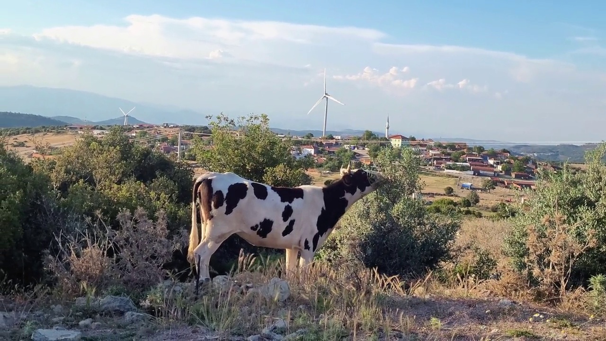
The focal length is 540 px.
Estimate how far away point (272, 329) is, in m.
5.457
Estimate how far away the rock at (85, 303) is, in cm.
621.5
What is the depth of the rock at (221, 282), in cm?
700.8
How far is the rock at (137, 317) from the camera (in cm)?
580.9
